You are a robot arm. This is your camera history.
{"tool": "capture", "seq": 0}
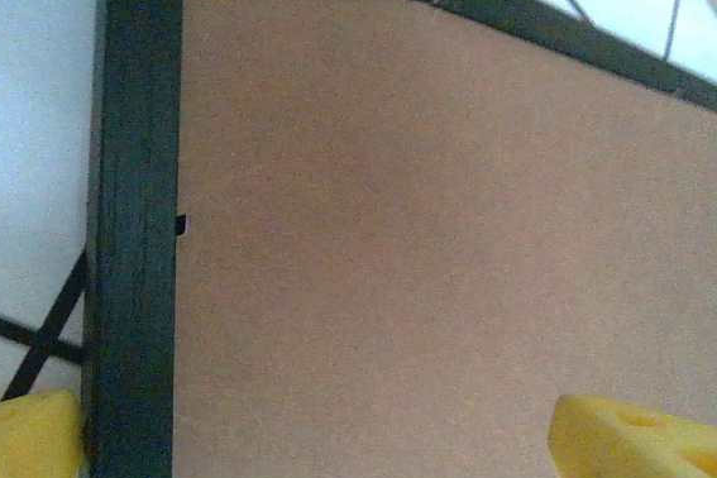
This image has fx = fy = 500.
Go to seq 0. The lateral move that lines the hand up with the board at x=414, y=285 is 0.030 m to the right.
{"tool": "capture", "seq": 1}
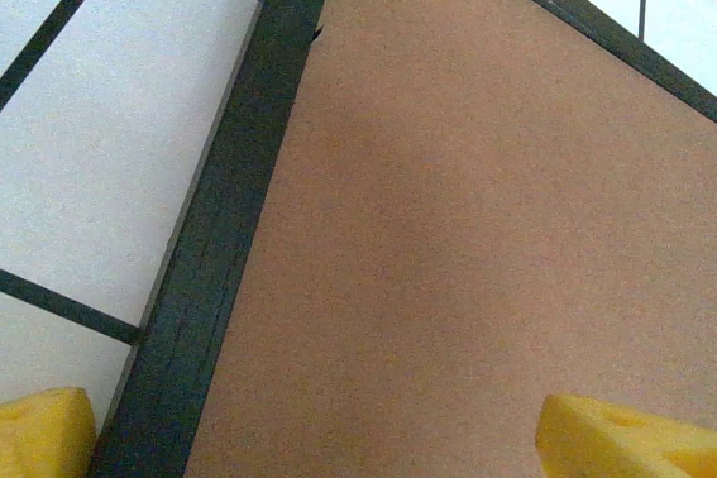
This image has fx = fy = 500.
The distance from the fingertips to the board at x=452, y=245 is 0.080 m.
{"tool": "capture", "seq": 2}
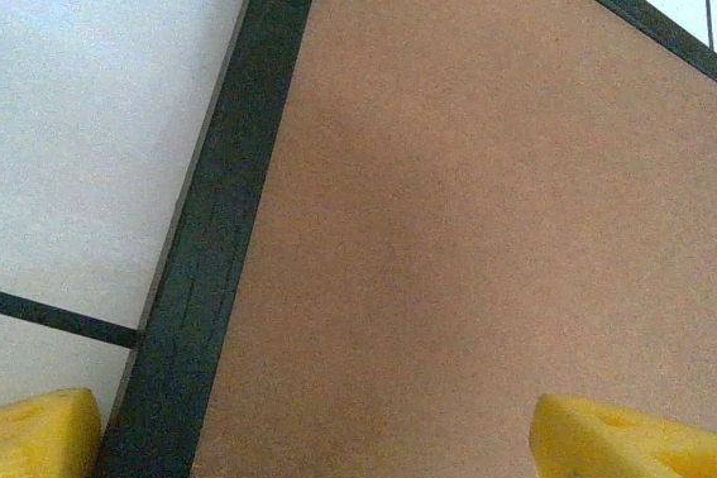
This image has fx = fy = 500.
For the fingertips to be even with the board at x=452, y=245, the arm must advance 0.067 m.
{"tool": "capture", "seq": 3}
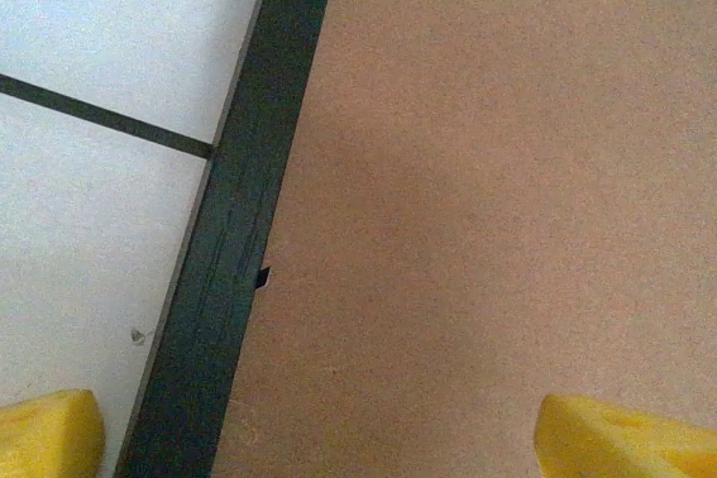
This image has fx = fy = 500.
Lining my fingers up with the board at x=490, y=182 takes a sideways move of 0.051 m to the right.
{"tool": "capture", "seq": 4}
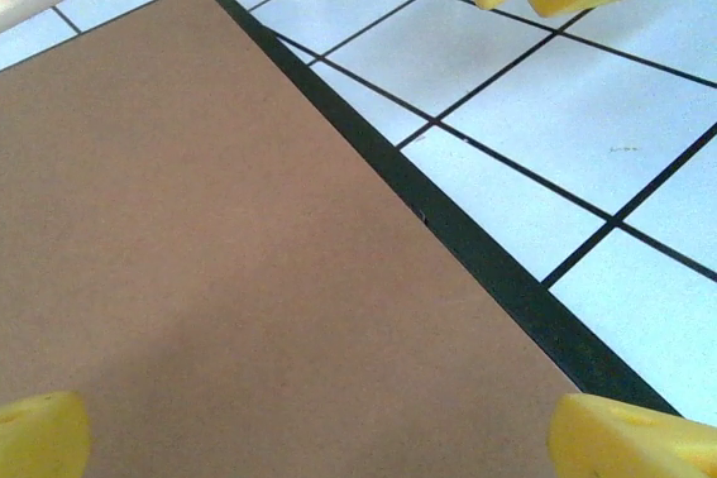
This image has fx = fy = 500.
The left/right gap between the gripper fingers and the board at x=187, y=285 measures 0.057 m to the left.
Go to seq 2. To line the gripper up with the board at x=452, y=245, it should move 0.041 m to the right and 0.002 m up.
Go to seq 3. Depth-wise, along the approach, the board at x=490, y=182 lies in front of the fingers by 0.070 m.
